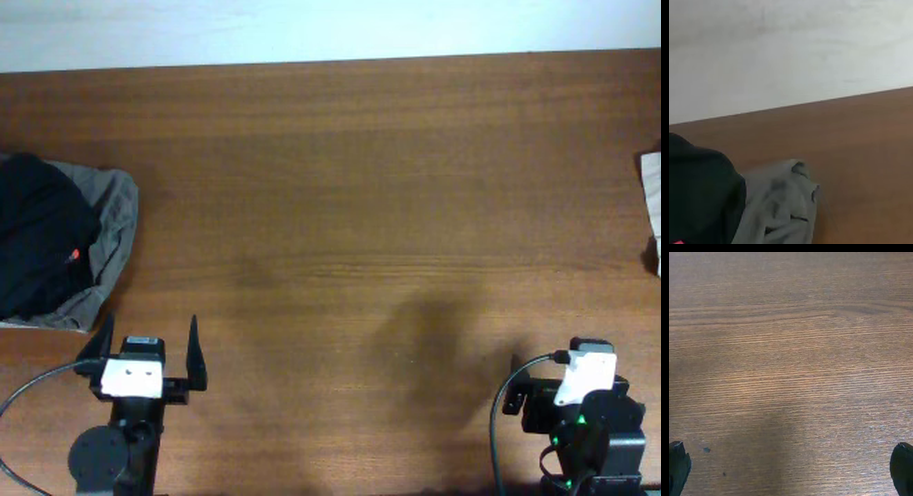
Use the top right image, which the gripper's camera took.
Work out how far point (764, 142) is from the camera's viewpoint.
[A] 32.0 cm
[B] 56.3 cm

[B]

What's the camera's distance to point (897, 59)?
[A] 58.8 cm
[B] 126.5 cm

[A]

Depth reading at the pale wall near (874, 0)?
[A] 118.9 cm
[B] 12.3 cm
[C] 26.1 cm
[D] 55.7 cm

[D]

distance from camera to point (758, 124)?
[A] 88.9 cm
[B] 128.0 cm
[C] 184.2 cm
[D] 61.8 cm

[D]

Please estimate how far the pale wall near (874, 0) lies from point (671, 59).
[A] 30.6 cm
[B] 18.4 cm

[A]

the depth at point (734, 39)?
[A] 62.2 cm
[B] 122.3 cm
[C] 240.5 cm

[A]

